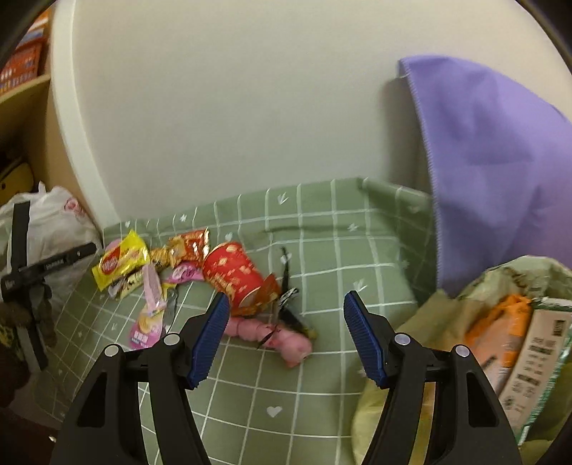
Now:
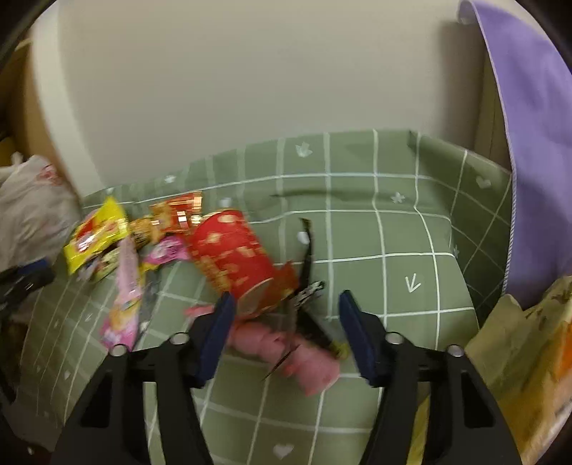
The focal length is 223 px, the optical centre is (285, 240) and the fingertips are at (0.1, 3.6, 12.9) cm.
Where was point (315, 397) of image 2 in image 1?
[296, 371]
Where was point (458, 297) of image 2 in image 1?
[399, 294]
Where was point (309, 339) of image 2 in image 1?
[289, 328]
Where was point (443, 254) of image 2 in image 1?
[386, 265]
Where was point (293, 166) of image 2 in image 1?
[276, 210]
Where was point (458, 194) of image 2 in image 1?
[399, 219]
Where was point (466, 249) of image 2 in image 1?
[415, 261]
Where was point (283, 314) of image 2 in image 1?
[272, 313]
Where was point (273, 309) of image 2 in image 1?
[264, 309]
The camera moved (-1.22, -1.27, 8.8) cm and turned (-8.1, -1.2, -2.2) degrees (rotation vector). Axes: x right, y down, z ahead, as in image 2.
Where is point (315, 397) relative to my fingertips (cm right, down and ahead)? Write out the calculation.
Match in image 1: (296, 371)
Lens distortion: too large to triangulate
Depth by eye ≈ 13.8 cm
Right of the camera ≈ 2.3 cm
Down from the camera ≈ 12.1 cm
Offset = (right, down, depth) − fingertips = (2.3, 12.1, 13.8) − (0.1, 3.6, 12.9) = (2.2, 8.5, 0.9) cm
Would closing now pinch that exact spot? no
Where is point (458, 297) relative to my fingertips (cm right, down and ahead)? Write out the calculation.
Match in image 1: (399, 294)
Lens distortion: too large to triangulate
Depth by eye ≈ 13.6 cm
Right of the camera ≈ 14.1 cm
Down from the camera ≈ 4.6 cm
Offset = (right, down, depth) − fingertips = (14.1, 4.6, 13.6) − (0.1, 3.6, 12.9) = (14.0, 1.0, 0.7) cm
Would closing now pinch that exact spot? no
